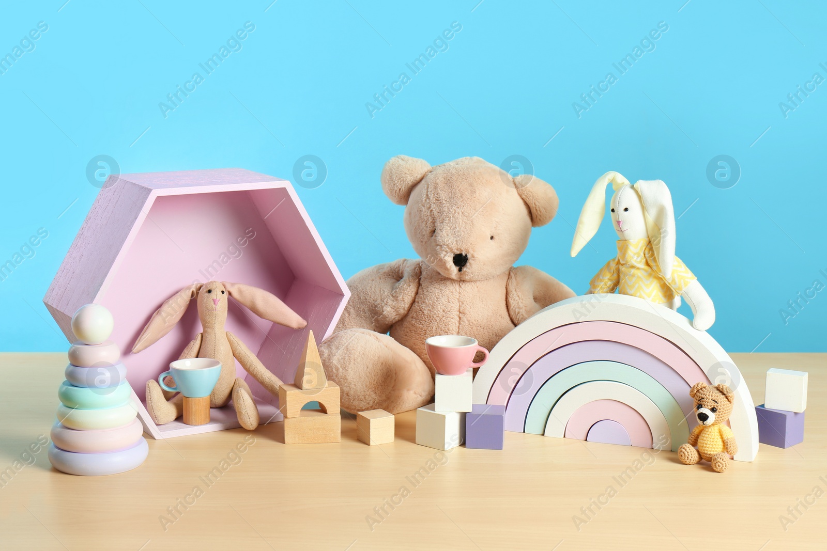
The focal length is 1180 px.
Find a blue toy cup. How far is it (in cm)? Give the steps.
Position in the image: (193, 377)
Endpoints: (158, 381), (220, 372)
Size in the image = sqrt((220 - 158)**2 + (381 - 372)**2) = 63 px
Actual size ~ 6.8 cm
Distance = focal length * actual size / size in the image = 1180 * 6.8 / 63 = 127.4 cm
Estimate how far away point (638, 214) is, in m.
1.267
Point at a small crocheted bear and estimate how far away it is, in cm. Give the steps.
Position in the image: (710, 428)
Endpoints: (712, 469), (715, 385)
Size in the image = sqrt((715 - 712)**2 + (469 - 385)**2) = 84 px
Actual size ~ 8.5 cm
Distance = focal length * actual size / size in the image = 1180 * 8.5 / 84 = 119.4 cm
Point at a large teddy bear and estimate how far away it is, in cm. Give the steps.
Position in the image: (443, 279)
Endpoints: (344, 408), (520, 175)
Size in the image = sqrt((520 - 344)**2 + (408 - 175)**2) = 292 px
Actual size ~ 33.8 cm
Distance = focal length * actual size / size in the image = 1180 * 33.8 / 292 = 136.6 cm
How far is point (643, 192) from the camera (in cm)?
126.2
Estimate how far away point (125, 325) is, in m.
1.318
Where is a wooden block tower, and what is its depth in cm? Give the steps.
Position in the image: (307, 394)
Endpoints: (310, 331), (312, 443)
Size in the image = sqrt((312 - 310)**2 + (443 - 331)**2) = 112 px
Actual size ~ 11.9 cm
Distance = focal length * actual size / size in the image = 1180 * 11.9 / 112 = 125.4 cm
